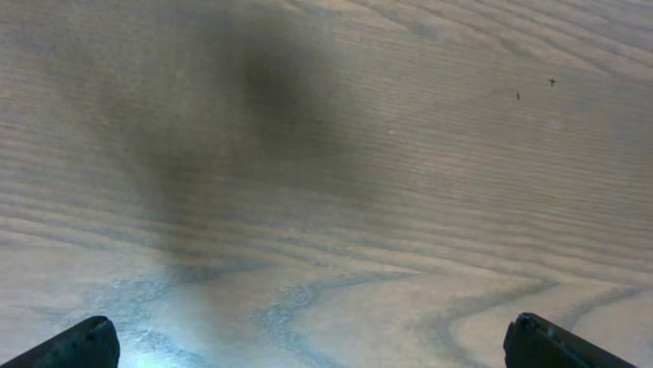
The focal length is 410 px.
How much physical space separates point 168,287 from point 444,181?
0.201m

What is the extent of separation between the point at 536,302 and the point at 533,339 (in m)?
0.251

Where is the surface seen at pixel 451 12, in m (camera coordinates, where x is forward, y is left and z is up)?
(0.336, -0.100, 0.138)

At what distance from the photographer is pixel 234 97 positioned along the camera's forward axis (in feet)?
0.909

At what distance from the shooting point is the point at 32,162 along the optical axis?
238mm

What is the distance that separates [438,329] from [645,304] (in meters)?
0.182

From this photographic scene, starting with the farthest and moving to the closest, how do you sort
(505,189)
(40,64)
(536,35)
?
(536,35) > (505,189) > (40,64)

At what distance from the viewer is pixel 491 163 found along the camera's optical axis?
31.8cm

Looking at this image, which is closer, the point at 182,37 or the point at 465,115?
the point at 182,37

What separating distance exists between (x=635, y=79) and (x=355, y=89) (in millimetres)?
264

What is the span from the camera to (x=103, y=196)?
0.802ft

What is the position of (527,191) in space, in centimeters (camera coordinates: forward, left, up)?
(32.1, -15.4, -0.6)

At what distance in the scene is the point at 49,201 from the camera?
0.775 feet

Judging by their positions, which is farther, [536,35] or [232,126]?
[536,35]

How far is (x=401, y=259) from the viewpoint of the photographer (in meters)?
0.285

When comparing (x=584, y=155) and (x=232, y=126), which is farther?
(x=584, y=155)

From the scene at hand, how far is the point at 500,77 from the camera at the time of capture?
0.336 meters

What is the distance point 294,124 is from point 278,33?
0.068 metres

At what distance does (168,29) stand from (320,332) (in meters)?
0.223

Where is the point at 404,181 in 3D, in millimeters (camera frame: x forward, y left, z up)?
(296, -55, 2)

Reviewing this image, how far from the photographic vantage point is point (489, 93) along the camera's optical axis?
1.082ft

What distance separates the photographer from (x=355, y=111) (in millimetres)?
298

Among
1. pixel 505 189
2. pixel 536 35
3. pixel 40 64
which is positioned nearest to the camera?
pixel 40 64
